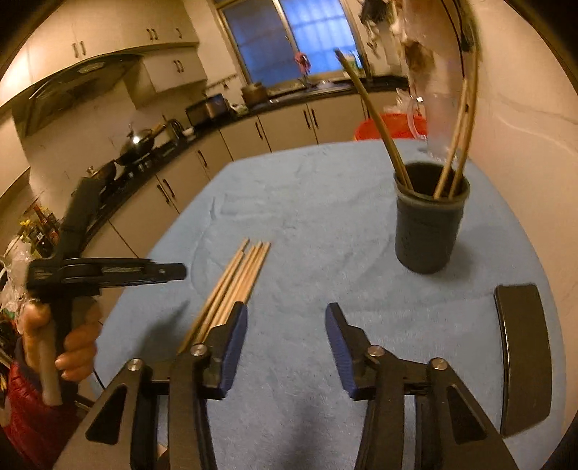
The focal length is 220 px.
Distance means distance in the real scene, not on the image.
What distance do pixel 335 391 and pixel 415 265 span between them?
6.11 inches

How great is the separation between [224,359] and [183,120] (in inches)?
93.49

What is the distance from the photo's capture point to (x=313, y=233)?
315mm

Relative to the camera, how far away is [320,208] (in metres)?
0.354

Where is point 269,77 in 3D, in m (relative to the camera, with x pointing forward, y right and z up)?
(1.674, -0.138, 1.669)

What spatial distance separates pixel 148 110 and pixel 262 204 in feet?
6.132

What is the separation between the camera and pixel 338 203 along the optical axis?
351 millimetres

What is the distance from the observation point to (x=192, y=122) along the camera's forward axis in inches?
59.15

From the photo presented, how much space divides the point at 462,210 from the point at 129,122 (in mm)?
2024

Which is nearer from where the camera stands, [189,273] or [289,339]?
[289,339]

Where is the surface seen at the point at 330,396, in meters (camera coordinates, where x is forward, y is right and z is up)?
(0.157, 0.040, -0.125)

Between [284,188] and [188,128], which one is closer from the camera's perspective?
[284,188]

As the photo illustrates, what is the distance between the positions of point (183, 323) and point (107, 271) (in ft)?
0.495

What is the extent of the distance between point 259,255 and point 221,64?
223.2 cm

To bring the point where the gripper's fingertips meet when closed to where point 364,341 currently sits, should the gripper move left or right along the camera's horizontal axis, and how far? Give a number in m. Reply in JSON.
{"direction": "right", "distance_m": 0.033}

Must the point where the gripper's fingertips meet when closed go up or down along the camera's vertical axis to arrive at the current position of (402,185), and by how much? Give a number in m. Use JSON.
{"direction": "up", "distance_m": 0.096}

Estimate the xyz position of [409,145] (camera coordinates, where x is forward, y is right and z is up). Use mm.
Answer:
(446, 315, 261)

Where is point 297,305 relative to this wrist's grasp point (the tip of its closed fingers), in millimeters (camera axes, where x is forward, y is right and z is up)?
(108, 14, -24)

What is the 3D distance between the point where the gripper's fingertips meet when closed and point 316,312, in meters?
0.105

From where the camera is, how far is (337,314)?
106 millimetres

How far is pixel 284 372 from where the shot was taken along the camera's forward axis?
186 millimetres

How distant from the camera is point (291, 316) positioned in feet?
0.754

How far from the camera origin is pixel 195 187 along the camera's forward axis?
1346 millimetres

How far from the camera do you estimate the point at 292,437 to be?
5.38 inches

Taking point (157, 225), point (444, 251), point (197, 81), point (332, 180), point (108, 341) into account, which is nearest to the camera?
point (444, 251)

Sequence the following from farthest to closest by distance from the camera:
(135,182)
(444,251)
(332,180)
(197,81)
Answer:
(197,81), (135,182), (332,180), (444,251)

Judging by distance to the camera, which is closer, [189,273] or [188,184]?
[189,273]
